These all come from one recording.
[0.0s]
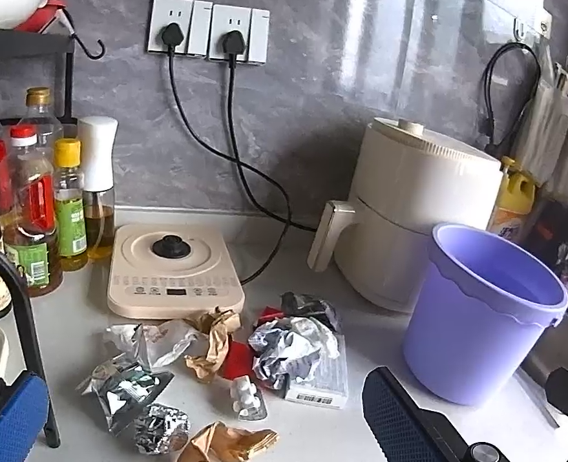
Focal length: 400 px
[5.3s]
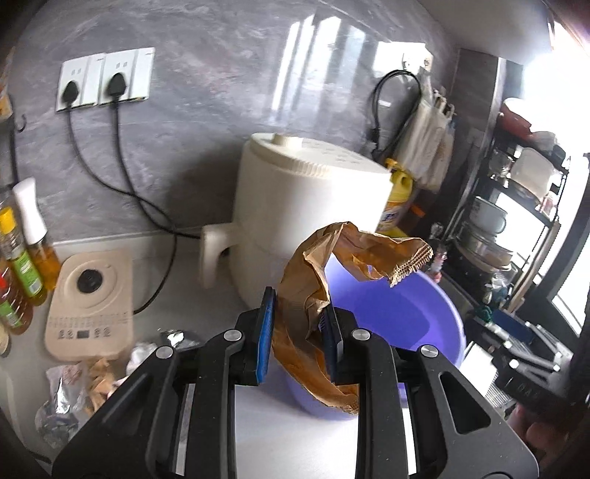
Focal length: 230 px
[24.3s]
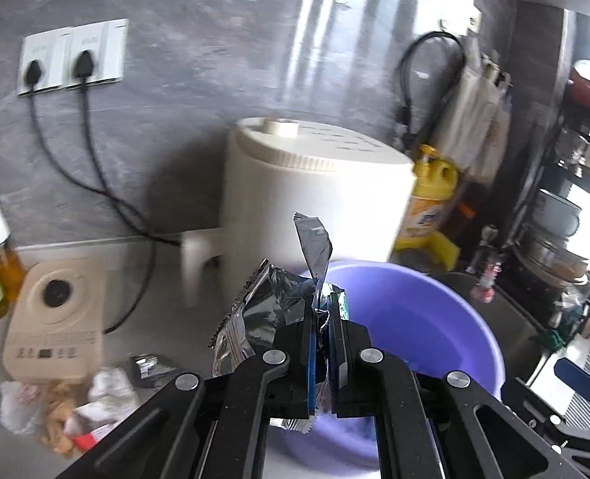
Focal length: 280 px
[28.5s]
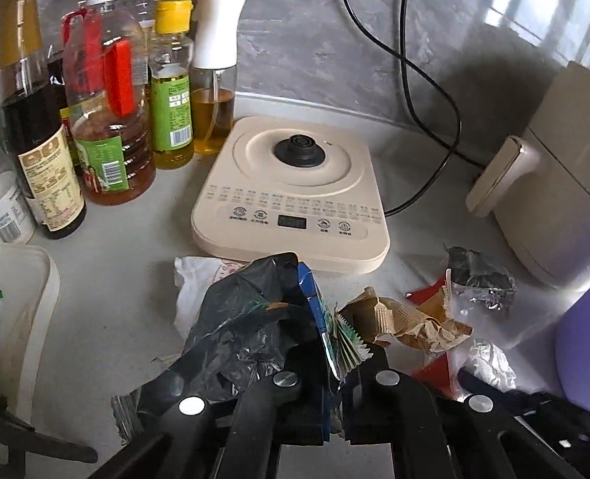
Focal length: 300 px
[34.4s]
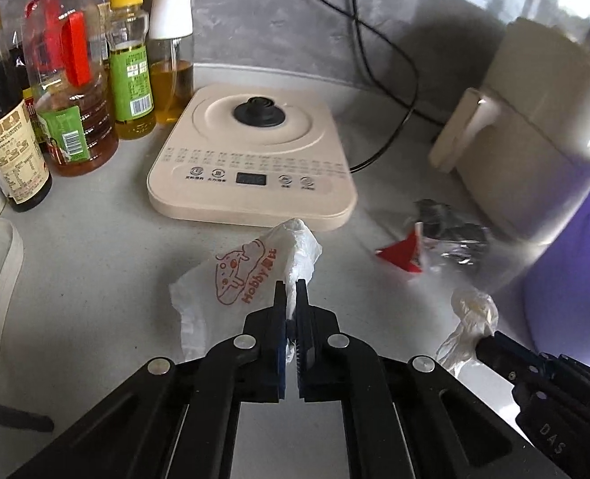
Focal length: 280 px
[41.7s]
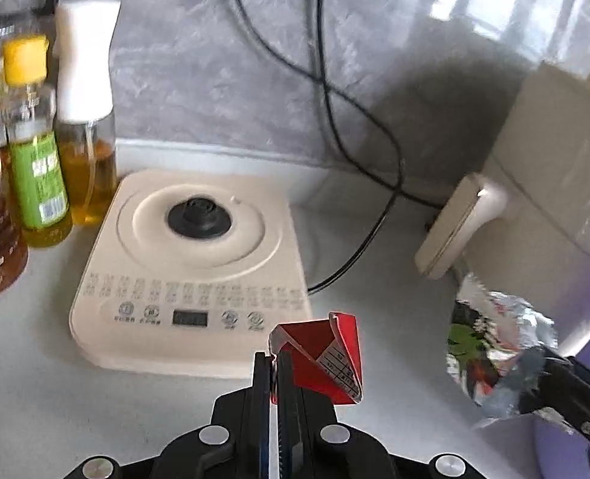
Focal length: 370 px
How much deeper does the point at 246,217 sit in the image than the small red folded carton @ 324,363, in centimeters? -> 22 centimetres
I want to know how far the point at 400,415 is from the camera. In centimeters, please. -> 24 centimetres
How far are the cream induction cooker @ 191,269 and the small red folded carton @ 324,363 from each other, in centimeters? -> 18 centimetres
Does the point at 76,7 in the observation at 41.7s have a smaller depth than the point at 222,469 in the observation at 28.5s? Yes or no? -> no
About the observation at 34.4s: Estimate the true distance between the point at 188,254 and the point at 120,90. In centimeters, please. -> 19 centimetres
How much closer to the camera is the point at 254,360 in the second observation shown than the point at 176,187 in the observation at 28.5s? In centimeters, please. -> 23 centimetres
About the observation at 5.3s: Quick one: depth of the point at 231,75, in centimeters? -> 30 centimetres
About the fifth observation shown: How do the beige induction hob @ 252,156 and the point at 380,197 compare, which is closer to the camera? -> the beige induction hob @ 252,156
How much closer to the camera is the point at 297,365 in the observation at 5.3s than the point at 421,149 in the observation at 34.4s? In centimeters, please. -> 25 centimetres
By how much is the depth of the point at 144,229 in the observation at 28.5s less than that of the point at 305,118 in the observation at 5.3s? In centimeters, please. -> 15 centimetres
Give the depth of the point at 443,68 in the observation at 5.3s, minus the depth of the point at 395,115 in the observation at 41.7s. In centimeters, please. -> 9 centimetres
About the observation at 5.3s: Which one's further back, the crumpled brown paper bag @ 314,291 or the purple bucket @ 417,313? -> the purple bucket
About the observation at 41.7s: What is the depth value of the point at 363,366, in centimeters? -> 27 centimetres
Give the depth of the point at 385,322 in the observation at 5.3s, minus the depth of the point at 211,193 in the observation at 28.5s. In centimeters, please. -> 4 centimetres
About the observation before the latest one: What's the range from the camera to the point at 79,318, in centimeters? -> 14 centimetres
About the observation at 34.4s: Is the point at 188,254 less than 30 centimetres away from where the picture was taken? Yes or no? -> yes
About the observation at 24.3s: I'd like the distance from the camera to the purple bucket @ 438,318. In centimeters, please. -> 25 centimetres
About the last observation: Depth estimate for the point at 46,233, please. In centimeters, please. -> 27 centimetres
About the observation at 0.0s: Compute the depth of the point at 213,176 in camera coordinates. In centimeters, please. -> 63 centimetres
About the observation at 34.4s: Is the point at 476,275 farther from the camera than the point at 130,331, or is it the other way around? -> the point at 476,275
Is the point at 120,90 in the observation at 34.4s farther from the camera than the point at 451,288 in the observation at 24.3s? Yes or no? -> no
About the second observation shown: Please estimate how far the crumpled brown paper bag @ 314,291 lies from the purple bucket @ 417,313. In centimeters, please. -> 23 centimetres
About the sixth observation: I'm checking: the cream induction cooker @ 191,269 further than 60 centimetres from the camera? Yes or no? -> no
